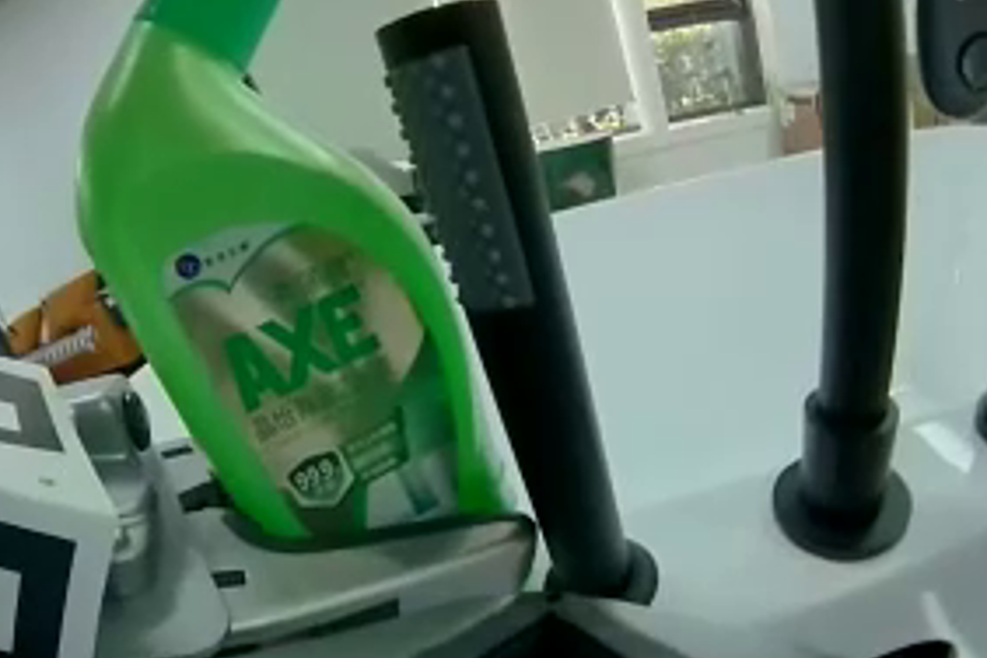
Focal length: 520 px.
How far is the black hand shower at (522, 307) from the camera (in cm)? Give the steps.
Actual size: about 2.4 cm
Edge pixels: (472, 322), (569, 294)
Size in pixels = sqrt((569 - 472)^2 + (322 - 294)^2) = 101 px
Depth = focal length * actual size / size in pixels = 520 * 2.4 / 101 = 12.4 cm
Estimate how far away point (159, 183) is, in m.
0.099
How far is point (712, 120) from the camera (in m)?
2.912
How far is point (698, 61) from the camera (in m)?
3.007
